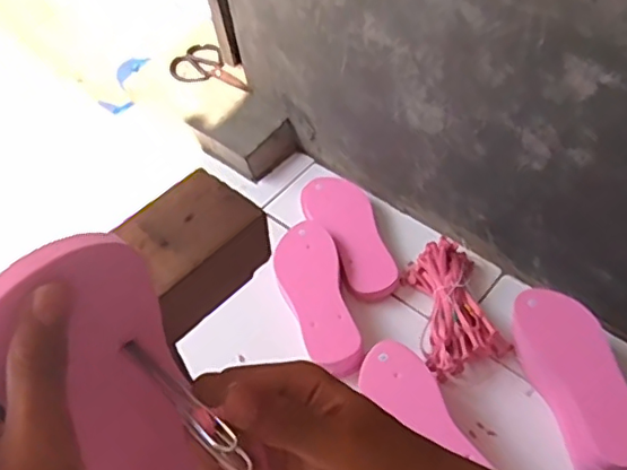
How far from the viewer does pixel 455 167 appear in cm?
90.4

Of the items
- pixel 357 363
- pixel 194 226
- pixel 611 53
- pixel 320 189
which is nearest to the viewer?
pixel 194 226

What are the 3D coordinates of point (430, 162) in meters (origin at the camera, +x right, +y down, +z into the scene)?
(0.169, -0.104, 0.936)

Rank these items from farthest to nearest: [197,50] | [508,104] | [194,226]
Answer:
[197,50], [508,104], [194,226]

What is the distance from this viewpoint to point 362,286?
0.957 m

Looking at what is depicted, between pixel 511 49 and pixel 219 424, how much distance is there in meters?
0.595

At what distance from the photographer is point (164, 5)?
1581 millimetres

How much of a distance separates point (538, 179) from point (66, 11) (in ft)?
4.381

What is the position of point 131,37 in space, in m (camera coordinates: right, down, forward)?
(-0.422, -0.460, 1.610)

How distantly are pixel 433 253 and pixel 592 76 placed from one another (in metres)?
0.352

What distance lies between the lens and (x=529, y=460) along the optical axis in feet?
2.587

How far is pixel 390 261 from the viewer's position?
96.6 cm

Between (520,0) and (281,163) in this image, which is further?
(281,163)

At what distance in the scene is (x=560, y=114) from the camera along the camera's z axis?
0.725 metres

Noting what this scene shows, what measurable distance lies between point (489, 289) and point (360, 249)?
199 mm

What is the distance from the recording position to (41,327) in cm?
24.4

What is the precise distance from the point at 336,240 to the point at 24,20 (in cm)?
118.8

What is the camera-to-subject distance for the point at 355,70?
935mm

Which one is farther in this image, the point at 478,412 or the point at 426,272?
the point at 426,272

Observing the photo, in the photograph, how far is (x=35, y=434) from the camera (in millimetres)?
236

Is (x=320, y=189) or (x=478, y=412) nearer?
(x=478, y=412)

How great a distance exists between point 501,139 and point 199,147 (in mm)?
597

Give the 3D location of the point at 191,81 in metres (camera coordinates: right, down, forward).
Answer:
(-0.217, -0.275, 1.224)
